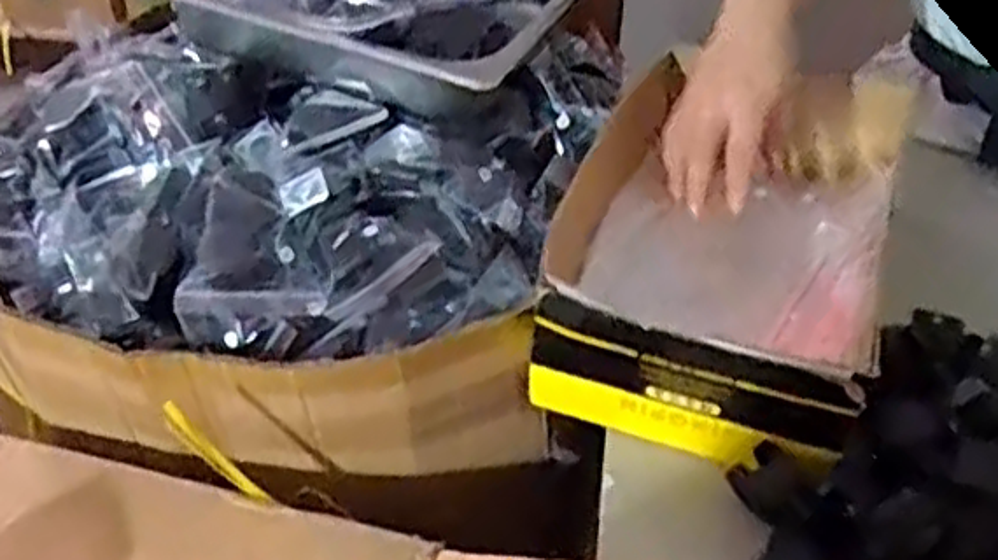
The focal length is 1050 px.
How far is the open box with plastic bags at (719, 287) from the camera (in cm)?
75.0
